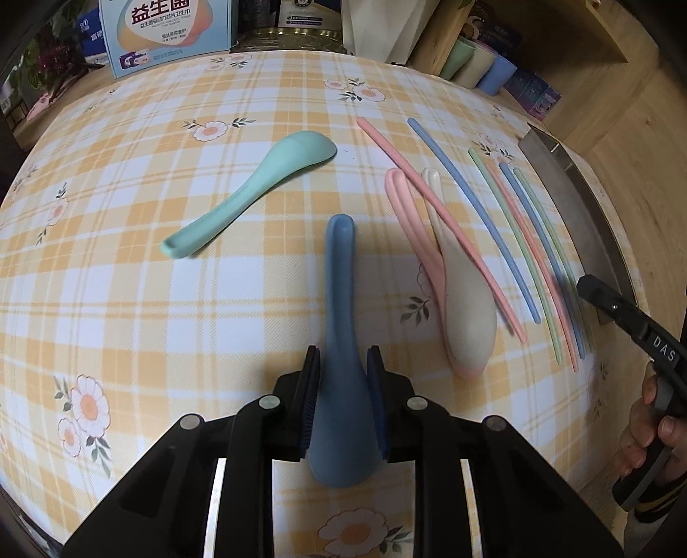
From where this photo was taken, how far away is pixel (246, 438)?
6.2 cm, roughly.
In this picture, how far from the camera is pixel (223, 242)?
I'd say 14.4 cm.
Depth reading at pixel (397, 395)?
Estimated at 8.5 cm.
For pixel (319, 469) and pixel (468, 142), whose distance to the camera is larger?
Pixel (468, 142) is the farther one.
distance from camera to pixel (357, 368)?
The camera is 12.8 cm from pixel (357, 368).
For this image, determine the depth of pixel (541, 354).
Maybe 16.0 cm.
